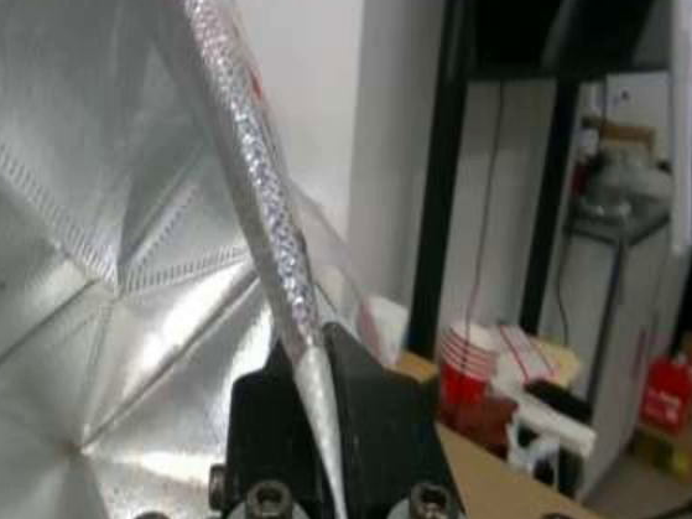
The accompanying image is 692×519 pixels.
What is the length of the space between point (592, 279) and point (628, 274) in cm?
17.5

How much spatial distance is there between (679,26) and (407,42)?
1.546 ft

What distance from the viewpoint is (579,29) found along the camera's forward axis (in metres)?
1.130

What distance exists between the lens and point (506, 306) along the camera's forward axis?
1.558 metres

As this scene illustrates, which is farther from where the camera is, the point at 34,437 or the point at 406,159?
the point at 406,159

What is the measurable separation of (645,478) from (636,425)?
17.5 centimetres

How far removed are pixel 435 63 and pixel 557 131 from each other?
1.564 feet

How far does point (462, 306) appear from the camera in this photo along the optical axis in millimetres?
1361

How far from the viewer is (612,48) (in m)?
1.232

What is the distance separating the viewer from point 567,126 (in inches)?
57.23

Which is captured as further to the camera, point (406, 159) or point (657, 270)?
point (657, 270)

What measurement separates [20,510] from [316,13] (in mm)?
863

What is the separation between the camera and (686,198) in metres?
1.181

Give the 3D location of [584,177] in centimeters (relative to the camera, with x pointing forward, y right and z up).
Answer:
(192.1, 69.8, 17.5)

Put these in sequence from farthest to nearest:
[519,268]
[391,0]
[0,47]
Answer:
[519,268] → [391,0] → [0,47]

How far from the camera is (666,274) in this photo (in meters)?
2.373

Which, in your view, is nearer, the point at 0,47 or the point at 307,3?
the point at 0,47

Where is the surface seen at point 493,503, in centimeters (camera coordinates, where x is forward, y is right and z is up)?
(80.3, 19.1, -24.3)

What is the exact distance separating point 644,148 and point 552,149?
1.181 metres

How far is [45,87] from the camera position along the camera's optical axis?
0.772 feet

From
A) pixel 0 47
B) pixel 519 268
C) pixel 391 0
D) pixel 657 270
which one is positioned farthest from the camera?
pixel 657 270

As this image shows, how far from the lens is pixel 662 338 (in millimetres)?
2566

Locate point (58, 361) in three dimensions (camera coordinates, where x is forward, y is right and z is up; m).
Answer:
(0.262, -0.134, -0.035)
